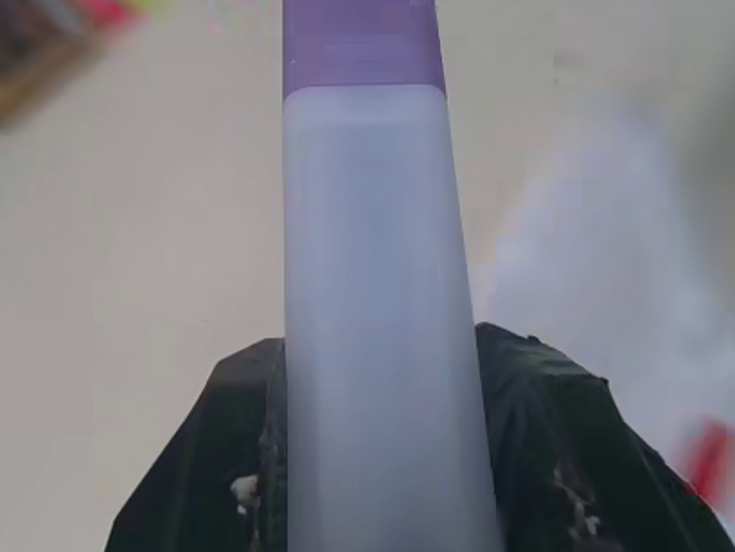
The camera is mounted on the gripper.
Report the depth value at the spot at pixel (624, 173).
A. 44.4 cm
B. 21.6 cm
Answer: B. 21.6 cm
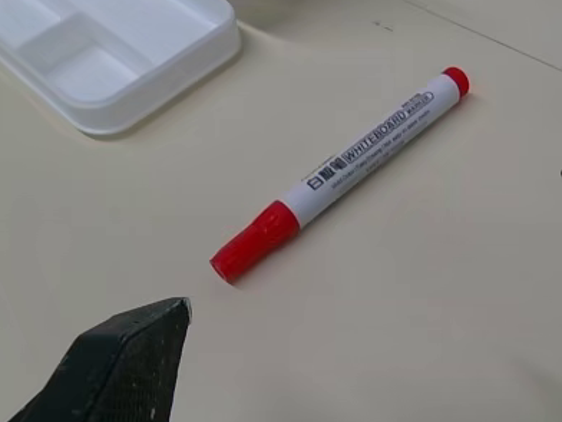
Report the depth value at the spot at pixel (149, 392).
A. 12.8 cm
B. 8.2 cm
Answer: B. 8.2 cm
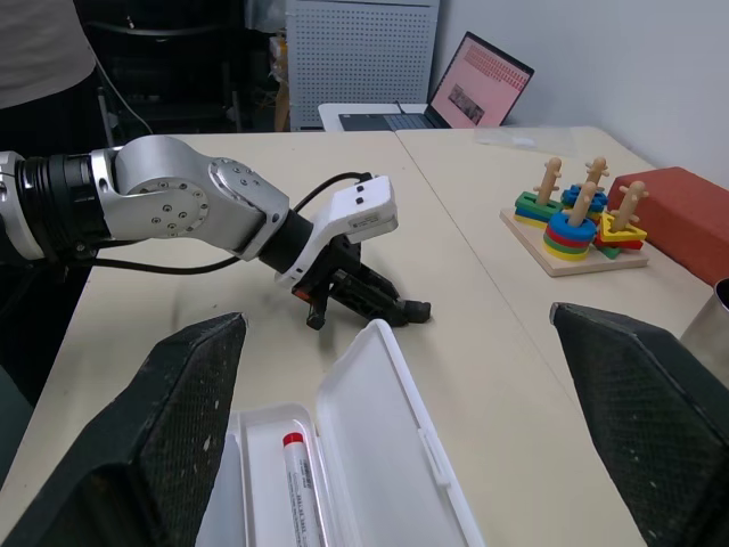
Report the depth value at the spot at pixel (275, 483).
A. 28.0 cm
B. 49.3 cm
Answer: A. 28.0 cm
